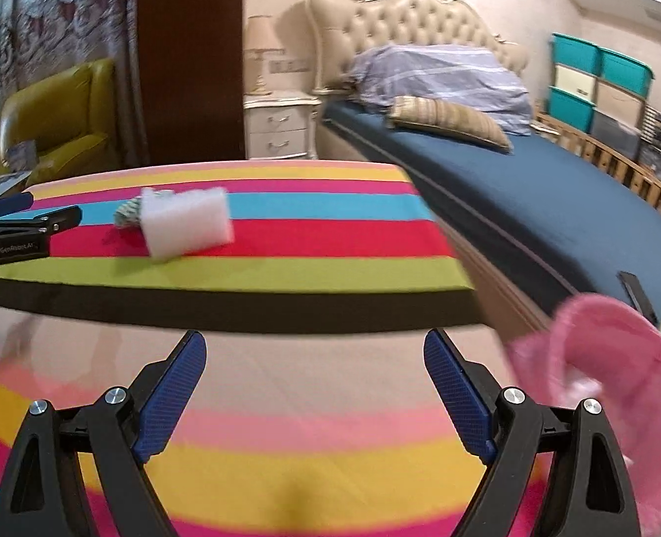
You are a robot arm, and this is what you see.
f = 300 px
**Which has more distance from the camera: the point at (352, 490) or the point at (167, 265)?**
The point at (167, 265).

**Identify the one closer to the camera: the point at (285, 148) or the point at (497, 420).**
The point at (497, 420).

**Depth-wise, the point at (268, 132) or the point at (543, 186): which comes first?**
The point at (543, 186).

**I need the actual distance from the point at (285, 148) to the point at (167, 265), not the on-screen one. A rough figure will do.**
1482 mm.

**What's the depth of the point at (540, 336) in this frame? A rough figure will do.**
202 mm.

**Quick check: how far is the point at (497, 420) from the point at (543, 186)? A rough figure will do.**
1093 mm.

